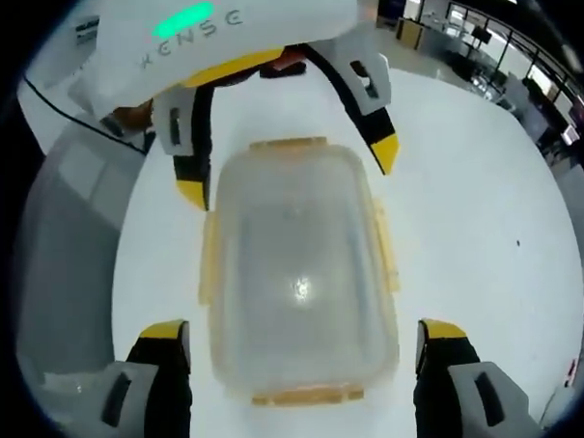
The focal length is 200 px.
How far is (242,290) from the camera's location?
17.1 cm

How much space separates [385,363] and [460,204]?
0.21 metres

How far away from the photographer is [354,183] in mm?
218

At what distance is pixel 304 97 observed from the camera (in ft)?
0.99

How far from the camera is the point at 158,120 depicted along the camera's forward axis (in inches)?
3.43

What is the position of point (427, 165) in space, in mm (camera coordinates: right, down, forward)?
(184, -76, 229)

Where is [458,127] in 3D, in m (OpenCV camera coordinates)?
(0.326, -0.188, 0.276)

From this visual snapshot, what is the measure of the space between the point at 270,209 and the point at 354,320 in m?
0.13

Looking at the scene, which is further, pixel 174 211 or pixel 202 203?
pixel 174 211

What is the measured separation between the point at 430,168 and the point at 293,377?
11.47 inches

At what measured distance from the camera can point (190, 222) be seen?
0.682 ft

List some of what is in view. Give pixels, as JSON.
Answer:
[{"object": "grey mesh chair", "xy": [67, 231]}, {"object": "clear plastic container", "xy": [298, 270]}]

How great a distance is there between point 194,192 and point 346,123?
0.750 feet

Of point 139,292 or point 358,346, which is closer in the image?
point 358,346

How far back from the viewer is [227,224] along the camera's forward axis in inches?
7.98

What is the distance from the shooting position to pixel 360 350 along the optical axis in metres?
0.14

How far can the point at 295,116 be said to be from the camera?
278 mm

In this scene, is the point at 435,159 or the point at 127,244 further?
the point at 435,159
